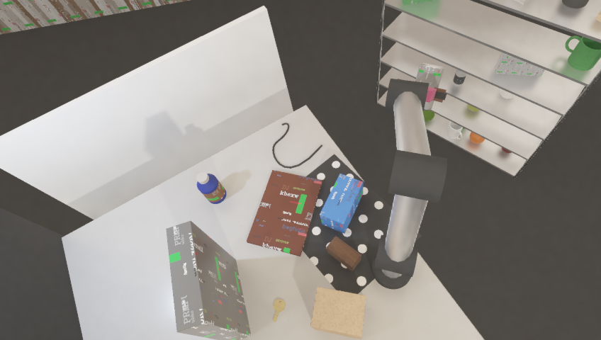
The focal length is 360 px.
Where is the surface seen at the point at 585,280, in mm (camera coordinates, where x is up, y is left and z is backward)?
(-498, -1277, -1637)

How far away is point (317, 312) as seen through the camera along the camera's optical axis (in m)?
0.787

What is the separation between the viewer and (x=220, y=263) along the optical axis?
81.0 cm

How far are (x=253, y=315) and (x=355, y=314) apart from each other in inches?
10.51

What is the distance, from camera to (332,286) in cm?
90.1

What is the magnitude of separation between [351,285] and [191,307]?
0.416m

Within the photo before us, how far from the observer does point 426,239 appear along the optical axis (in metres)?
1.822

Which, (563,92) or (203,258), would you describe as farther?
(563,92)

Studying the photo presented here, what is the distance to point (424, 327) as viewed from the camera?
83.0 cm

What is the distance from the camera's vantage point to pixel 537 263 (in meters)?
1.699

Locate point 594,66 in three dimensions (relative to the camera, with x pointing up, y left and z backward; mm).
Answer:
(375, -1062, -1318)

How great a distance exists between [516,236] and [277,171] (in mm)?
1355

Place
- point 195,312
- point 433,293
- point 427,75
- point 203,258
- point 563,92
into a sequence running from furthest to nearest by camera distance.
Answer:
point 563,92, point 427,75, point 433,293, point 203,258, point 195,312

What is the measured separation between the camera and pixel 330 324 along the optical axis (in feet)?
2.531

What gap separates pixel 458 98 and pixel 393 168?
1.381m

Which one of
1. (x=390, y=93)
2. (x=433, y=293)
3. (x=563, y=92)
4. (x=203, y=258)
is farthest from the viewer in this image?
(x=563, y=92)

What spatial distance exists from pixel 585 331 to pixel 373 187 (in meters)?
1.097

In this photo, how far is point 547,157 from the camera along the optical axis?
6.349ft

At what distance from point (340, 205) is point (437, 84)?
439 mm

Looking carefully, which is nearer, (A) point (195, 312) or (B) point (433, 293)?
(A) point (195, 312)

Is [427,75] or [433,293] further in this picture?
[427,75]

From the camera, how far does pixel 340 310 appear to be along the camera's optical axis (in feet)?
2.565

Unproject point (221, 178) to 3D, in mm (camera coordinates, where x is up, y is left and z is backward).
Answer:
(-24, 237, -1094)
